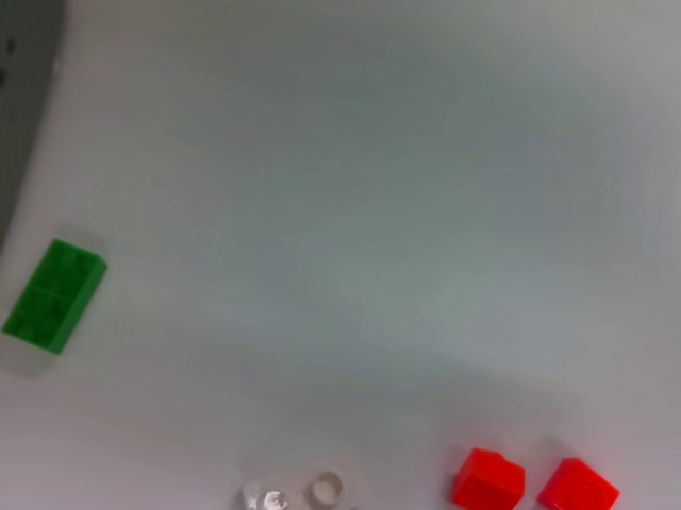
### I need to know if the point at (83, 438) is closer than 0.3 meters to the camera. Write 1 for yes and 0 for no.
1

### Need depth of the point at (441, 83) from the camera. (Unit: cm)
The point at (441, 83) sits about 23.6 centimeters away.

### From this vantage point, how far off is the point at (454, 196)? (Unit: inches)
The point at (454, 196) sits about 8.7 inches away.

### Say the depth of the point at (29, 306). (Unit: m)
0.194 meters.

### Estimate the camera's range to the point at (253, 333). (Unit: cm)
That's 20.5 centimeters.

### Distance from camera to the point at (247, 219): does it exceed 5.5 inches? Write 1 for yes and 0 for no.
1

